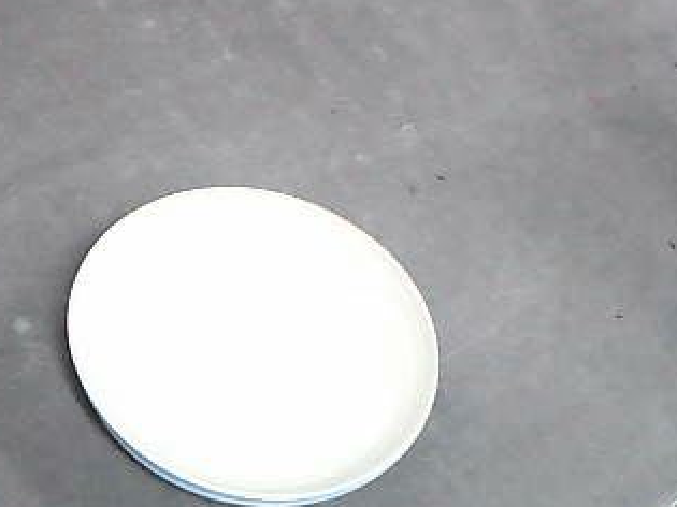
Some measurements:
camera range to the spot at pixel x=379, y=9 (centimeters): 75.1
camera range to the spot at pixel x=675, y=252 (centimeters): 66.6
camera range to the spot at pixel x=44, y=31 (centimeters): 66.6
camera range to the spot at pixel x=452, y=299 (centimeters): 60.2
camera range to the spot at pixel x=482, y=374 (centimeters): 57.5
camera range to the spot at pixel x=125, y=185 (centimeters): 60.4
